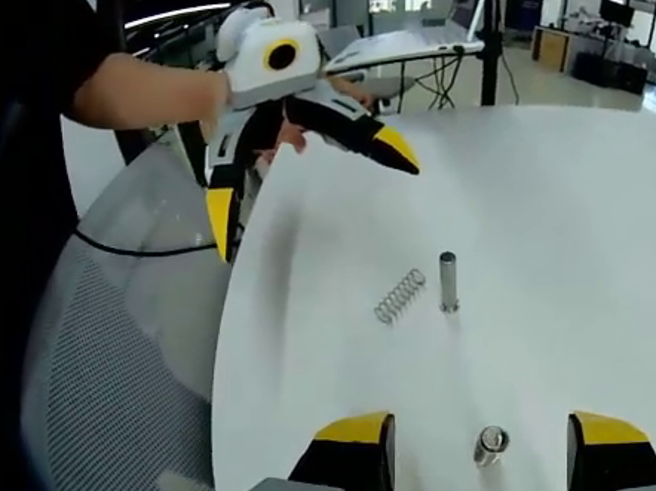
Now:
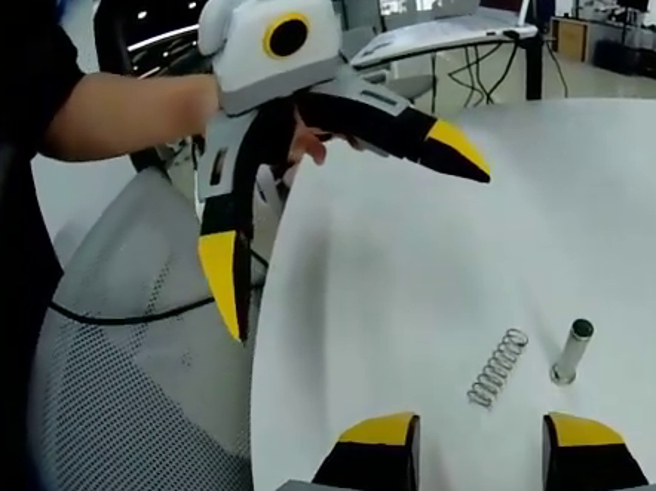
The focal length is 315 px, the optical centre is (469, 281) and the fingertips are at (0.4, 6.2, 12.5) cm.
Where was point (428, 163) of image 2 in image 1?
[376, 158]
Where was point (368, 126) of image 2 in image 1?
[334, 127]
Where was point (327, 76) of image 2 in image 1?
[307, 86]
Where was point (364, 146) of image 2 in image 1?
[331, 141]
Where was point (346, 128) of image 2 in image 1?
[318, 127]
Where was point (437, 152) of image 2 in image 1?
[381, 149]
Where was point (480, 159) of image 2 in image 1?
[413, 157]
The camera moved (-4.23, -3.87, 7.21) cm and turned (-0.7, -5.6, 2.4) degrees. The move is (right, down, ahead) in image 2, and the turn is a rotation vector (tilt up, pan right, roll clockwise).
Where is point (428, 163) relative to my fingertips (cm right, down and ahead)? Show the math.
Match in image 1: (376, 158)
Lens distortion: too large to triangulate
Estimated depth ≈ 15.9 cm
Right of the camera ≈ -2.2 cm
Down from the camera ≈ -6.3 cm
From the fingertips = (right, down, depth) - fingertips = (-2.2, -6.3, 15.9) - (0.4, 6.2, 12.5) = (-2.6, -12.5, 3.4) cm
Between the fingers? no
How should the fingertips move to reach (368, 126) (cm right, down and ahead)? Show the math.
Match in image 1: (334, 127)
Lens distortion: too large to triangulate
Estimated depth ≈ 15.5 cm
Right of the camera ≈ -5.7 cm
Down from the camera ≈ -8.7 cm
From the fingertips = (right, down, depth) - fingertips = (-5.7, -8.7, 15.5) - (0.4, 6.2, 12.5) = (-6.1, -14.9, 3.0) cm
Between the fingers? no
